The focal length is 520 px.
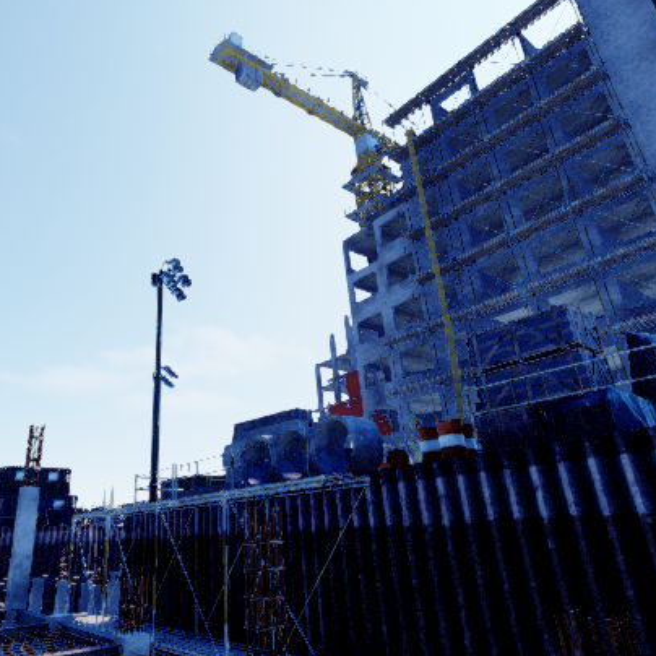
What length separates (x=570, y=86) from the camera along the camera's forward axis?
1404 inches

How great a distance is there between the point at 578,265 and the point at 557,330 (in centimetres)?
2432

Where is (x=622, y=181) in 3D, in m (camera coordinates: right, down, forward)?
(16.55, -8.51, 32.14)

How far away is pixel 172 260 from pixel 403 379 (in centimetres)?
2376

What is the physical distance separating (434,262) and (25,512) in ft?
101

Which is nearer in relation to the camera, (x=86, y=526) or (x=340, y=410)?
(x=86, y=526)

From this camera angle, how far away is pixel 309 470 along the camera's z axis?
579 inches

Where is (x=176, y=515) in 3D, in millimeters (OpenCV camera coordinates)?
(-5687, 6896, 18848)

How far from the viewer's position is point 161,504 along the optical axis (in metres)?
18.2

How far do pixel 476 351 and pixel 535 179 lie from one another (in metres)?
29.7

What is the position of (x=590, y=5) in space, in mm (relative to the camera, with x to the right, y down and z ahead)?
(17470, -21984, 37246)

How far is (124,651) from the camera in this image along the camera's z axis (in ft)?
35.9

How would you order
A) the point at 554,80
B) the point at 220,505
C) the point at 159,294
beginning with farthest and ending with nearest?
the point at 554,80 > the point at 159,294 > the point at 220,505

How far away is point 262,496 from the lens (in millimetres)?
15706

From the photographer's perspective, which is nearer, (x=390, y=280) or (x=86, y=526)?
(x=86, y=526)

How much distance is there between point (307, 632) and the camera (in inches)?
524

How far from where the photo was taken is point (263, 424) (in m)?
22.7

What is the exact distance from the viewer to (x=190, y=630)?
55.6ft

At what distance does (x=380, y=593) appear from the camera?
1201 cm

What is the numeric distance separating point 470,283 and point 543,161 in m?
9.39

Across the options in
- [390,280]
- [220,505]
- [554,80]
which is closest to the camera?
[220,505]

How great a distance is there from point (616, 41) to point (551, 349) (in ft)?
111
